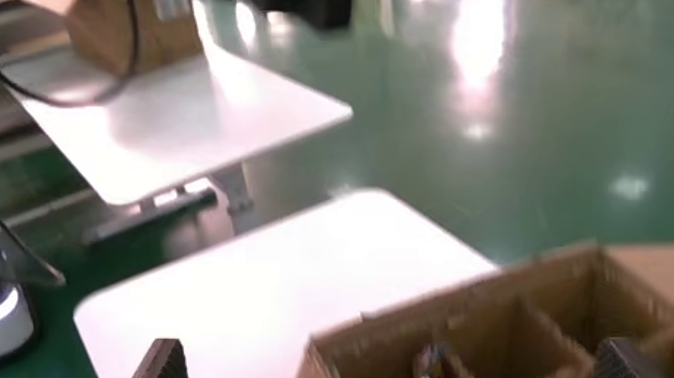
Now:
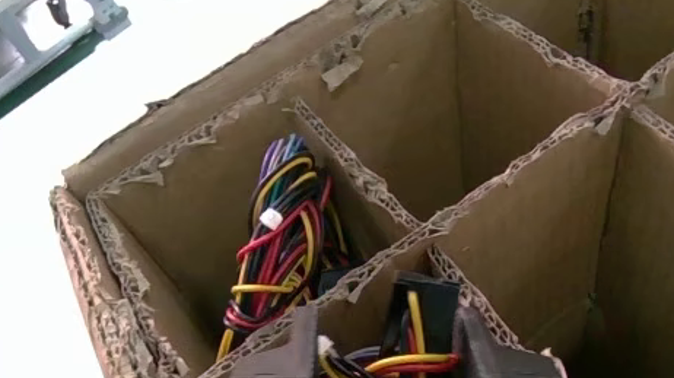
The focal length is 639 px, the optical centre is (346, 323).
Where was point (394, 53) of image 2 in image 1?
[483, 317]
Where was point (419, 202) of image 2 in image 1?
out of view
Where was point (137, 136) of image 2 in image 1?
[354, 330]
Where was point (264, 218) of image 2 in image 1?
out of view
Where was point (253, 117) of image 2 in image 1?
[410, 333]
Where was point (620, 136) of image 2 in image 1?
out of view
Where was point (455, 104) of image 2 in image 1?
[508, 347]
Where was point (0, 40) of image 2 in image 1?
hidden
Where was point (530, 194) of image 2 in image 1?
out of view
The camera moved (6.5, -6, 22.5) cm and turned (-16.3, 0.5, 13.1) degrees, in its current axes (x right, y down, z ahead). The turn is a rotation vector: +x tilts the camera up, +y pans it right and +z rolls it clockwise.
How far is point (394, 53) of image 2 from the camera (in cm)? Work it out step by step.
Same point in image 1: (483, 317)
Lens distortion: small
With the camera's turn undone = (483, 317) rotated by (16.3, -0.5, -13.1) degrees = (457, 99)
Disparity in x = 457 - 394 = 63 px
Pixels from centre = 457 - 346 = 111 px
Depth = (focal length * move right - pixels from centre * move ahead) / disparity = (639 * 6.5 - 111 * 22.5) / 63 = (4153.5 - 2497.5) / 63 = 1656 / 63 = 26.3 cm
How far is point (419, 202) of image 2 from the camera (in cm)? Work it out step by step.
Same point in image 1: out of view, so can't triangulate
Estimated depth: about 32.1 cm
